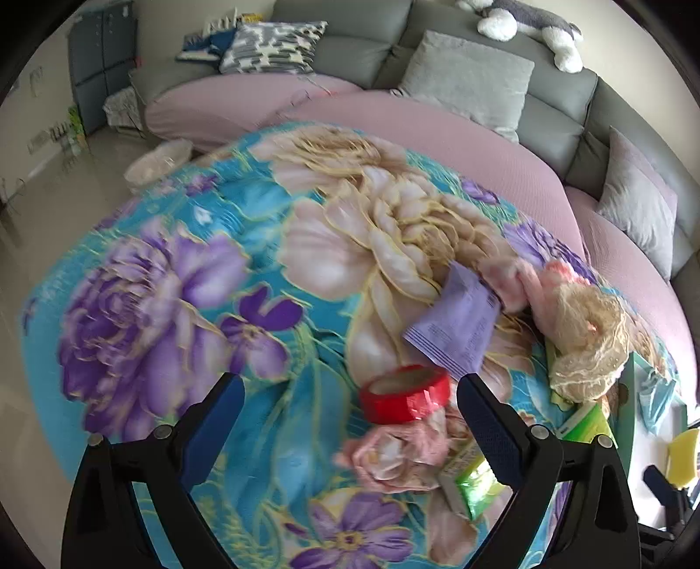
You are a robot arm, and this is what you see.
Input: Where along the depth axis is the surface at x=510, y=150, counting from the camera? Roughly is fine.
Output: Roughly 51 cm.
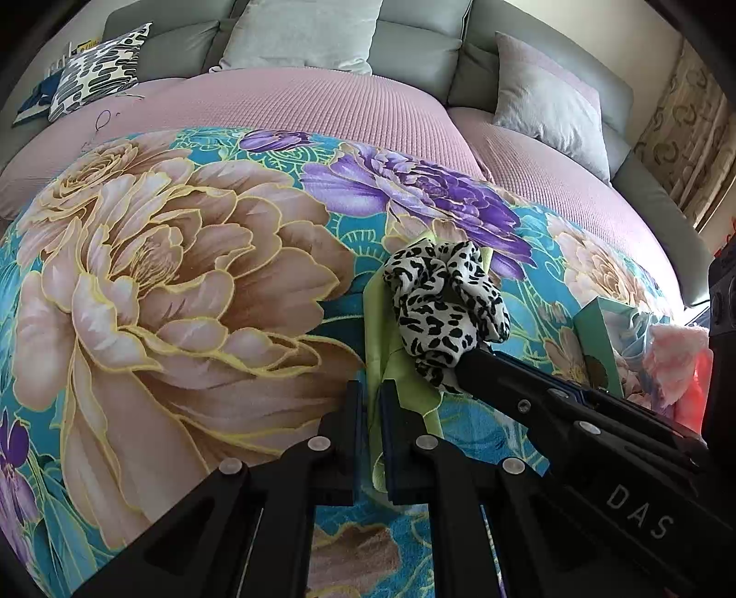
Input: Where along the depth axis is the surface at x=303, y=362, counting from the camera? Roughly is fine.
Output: Roughly 13 cm.
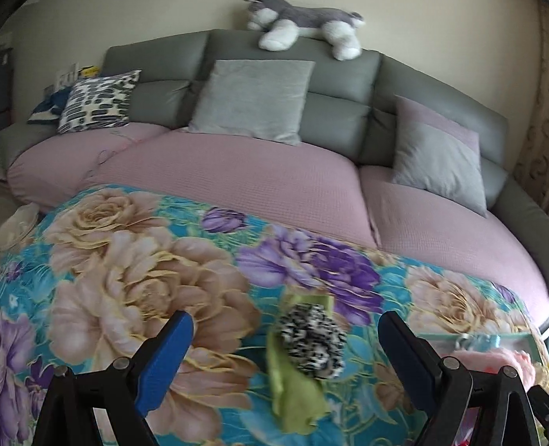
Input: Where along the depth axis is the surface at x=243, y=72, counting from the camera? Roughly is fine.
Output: Roughly 77 cm.
